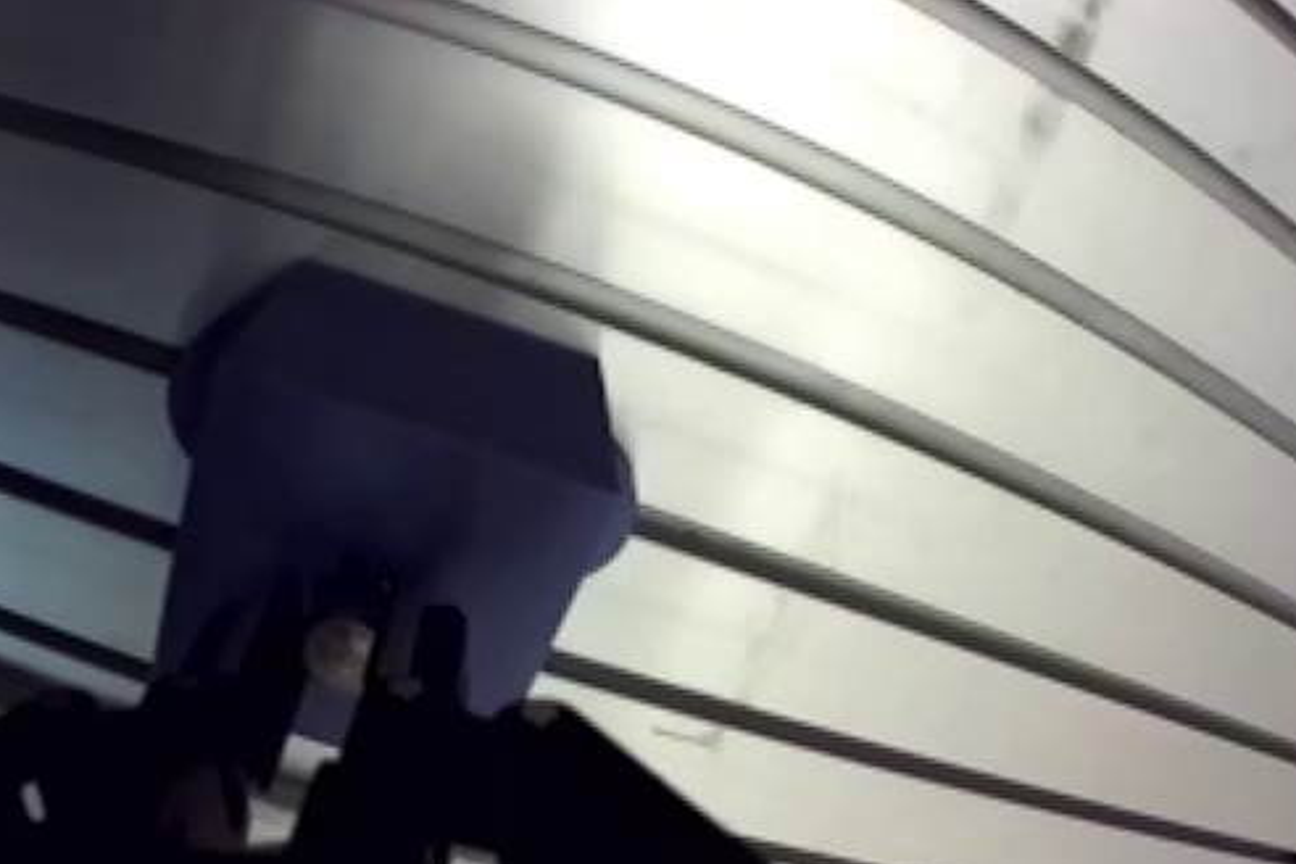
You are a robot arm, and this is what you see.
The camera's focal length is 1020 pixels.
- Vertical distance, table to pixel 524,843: 137 mm.
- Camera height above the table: 227 mm.
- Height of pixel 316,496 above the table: 73 mm.
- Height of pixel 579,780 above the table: 139 mm.
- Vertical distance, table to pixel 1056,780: 0 mm.
